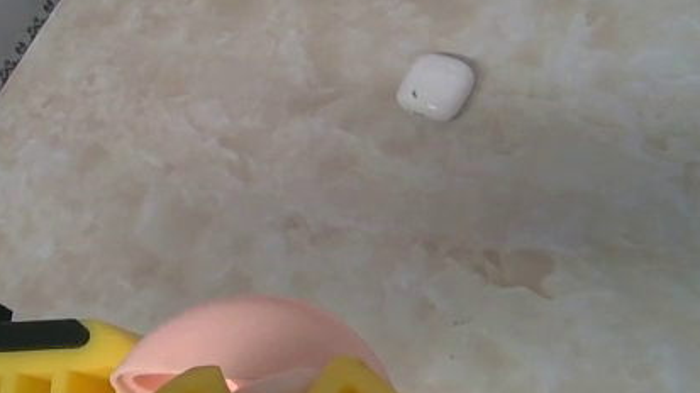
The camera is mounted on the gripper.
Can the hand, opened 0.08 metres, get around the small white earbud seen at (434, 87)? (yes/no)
yes

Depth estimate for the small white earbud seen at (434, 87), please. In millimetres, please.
Close to 440 millimetres.

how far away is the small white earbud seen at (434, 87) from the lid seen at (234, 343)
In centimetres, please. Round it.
Around 37 centimetres.

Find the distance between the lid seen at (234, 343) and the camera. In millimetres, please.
100 millimetres or so.

